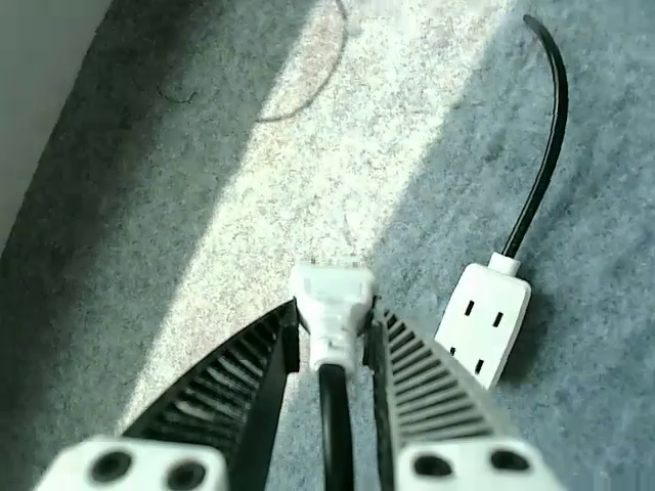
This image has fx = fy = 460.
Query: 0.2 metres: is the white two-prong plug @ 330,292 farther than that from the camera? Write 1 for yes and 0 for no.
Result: 0
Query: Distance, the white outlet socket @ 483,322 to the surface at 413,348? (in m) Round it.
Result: Approx. 0.10 metres.
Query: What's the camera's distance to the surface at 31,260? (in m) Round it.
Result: Approx. 0.35 metres.
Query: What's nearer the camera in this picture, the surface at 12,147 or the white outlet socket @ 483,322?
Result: The white outlet socket @ 483,322.
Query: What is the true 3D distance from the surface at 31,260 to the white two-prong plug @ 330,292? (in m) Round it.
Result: Approx. 0.31 metres.
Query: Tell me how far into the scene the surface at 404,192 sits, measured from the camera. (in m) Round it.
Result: Approx. 0.23 metres.
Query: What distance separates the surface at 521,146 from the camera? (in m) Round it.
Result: Approx. 0.21 metres.
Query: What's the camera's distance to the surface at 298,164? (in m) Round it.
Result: Approx. 0.26 metres.
